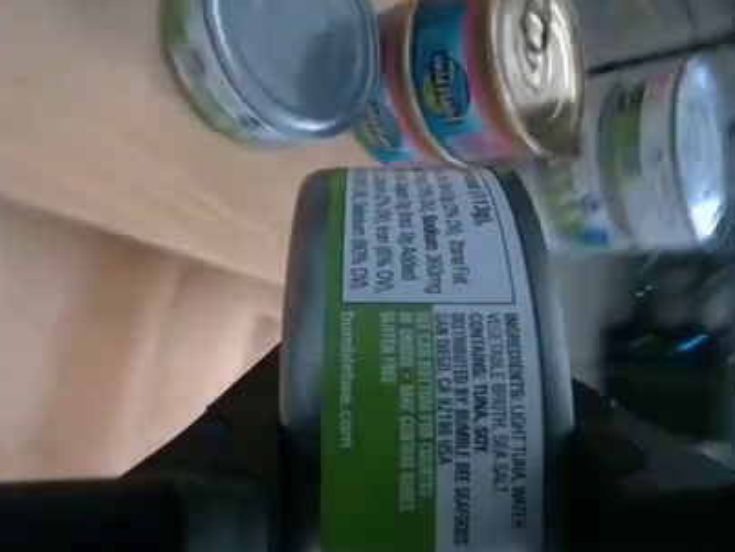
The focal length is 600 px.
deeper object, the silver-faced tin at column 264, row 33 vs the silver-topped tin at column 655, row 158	the silver-topped tin
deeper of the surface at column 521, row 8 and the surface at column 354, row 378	the surface at column 521, row 8
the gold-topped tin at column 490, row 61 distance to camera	0.229 meters
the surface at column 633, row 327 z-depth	2.807 meters
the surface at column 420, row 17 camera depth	0.250 meters
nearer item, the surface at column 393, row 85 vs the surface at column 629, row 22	the surface at column 393, row 85
